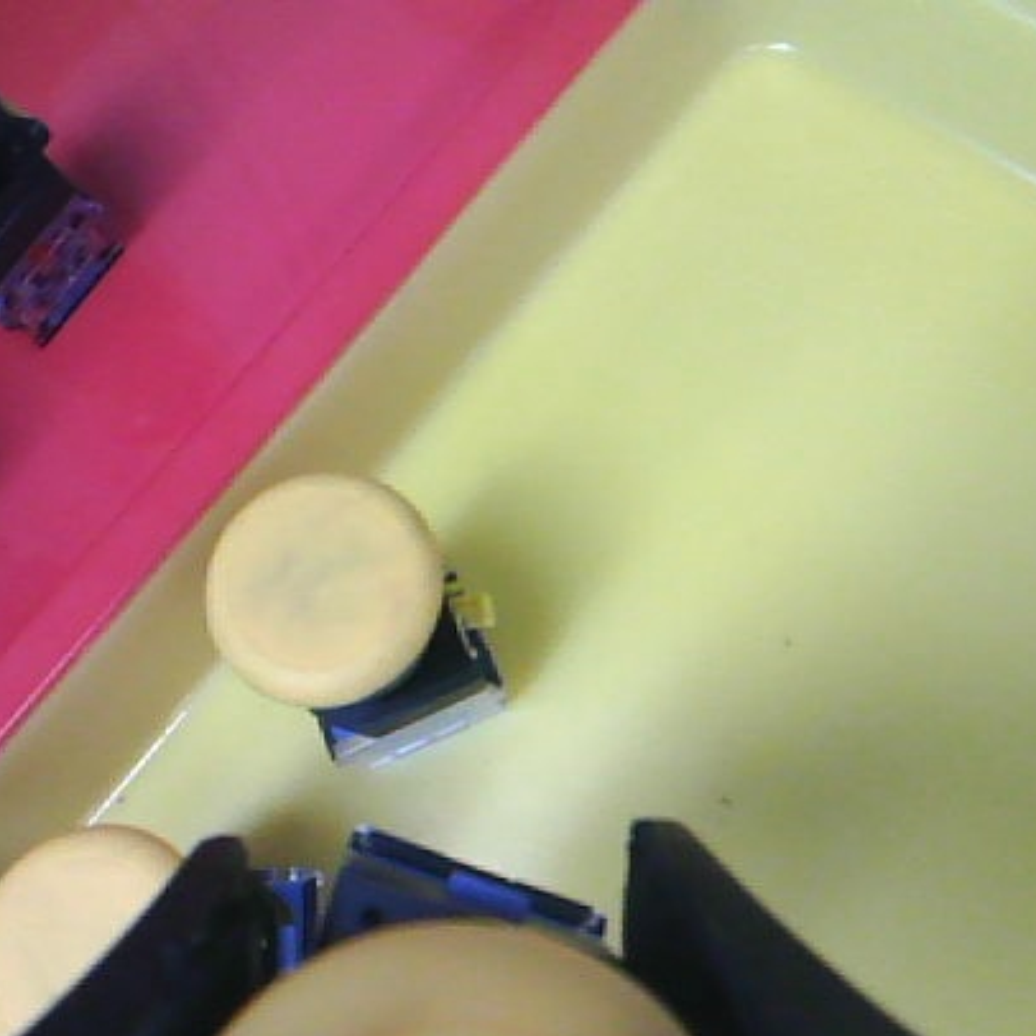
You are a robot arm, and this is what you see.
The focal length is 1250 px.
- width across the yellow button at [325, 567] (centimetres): 3.7
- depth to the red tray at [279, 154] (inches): 12.2
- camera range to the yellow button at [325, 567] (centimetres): 19.5
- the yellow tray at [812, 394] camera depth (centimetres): 26.6
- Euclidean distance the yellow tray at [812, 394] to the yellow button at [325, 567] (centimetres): 12.5
